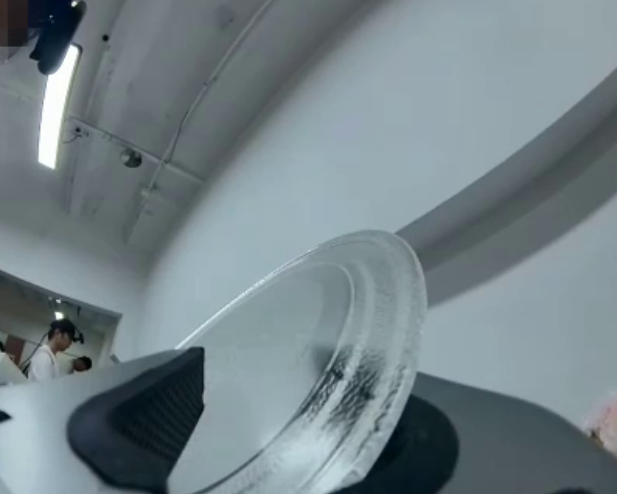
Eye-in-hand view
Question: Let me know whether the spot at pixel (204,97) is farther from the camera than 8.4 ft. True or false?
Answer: false

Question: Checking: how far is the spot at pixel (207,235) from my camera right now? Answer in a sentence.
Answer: In this image, the depth of the spot at pixel (207,235) is roughly 4.8 ft.

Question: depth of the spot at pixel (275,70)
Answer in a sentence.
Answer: The distance from the camera to the spot at pixel (275,70) is 4.9 ft.

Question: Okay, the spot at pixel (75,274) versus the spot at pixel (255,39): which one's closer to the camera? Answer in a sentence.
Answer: The nearer to the camera, of the spot at pixel (75,274) and the spot at pixel (255,39), is the spot at pixel (255,39).

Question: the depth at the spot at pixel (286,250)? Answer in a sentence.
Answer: The picture puts the spot at pixel (286,250) at a depth of 2.7 ft.

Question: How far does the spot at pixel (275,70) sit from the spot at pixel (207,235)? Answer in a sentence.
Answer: As the crow flies, the spot at pixel (207,235) to the spot at pixel (275,70) is 4.3 ft.

